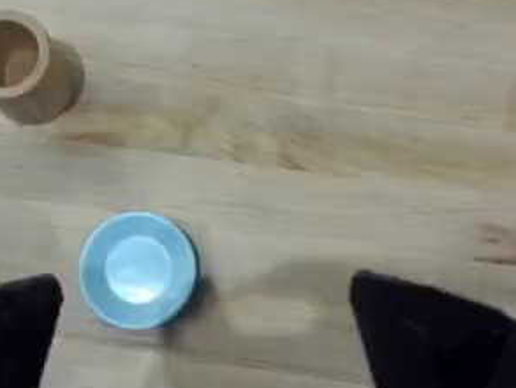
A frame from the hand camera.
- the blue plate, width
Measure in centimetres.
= 7.9
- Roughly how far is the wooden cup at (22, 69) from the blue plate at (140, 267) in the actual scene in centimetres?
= 15.4
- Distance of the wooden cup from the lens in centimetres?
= 43.0
